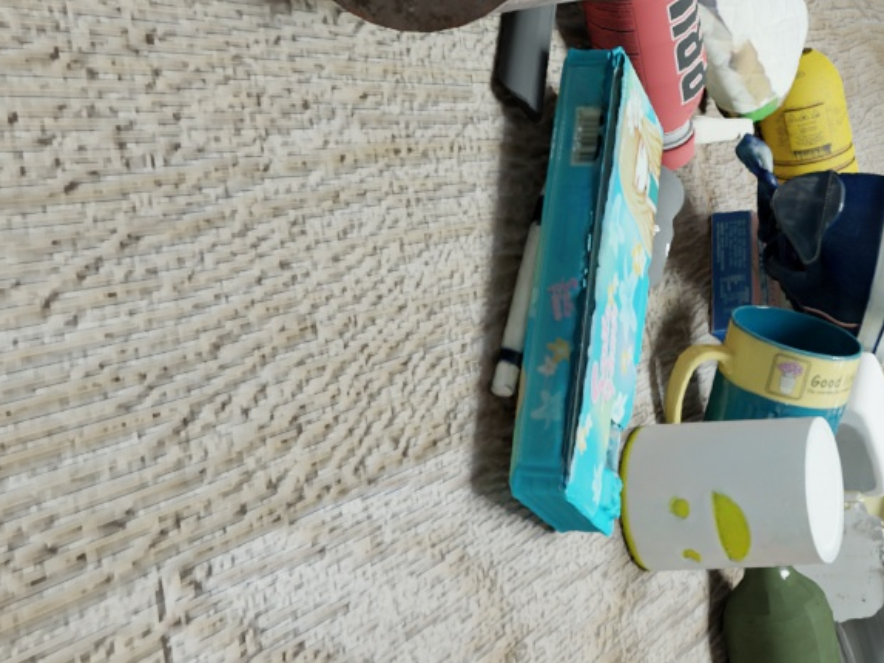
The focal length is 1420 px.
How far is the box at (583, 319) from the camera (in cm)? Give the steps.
Edge pixels: (623, 51), (558, 529)
Actual size ≈ 23.6 cm
Size in the image = √((623 − 558)² + (529 − 51)²) = 482 px
Distance from the camera = focal length × actual size ÷ size in the image = 1420 × 23.6 ÷ 482 = 69.5 cm
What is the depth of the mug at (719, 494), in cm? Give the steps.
Edge pixels: (621, 499), (843, 490)
Actual size ≈ 12.4 cm
Size in the image = √((843 − 621)² + (499 − 490)²) = 222 px
Distance from the camera = focal length × actual size ÷ size in the image = 1420 × 12.4 ÷ 222 = 79.3 cm
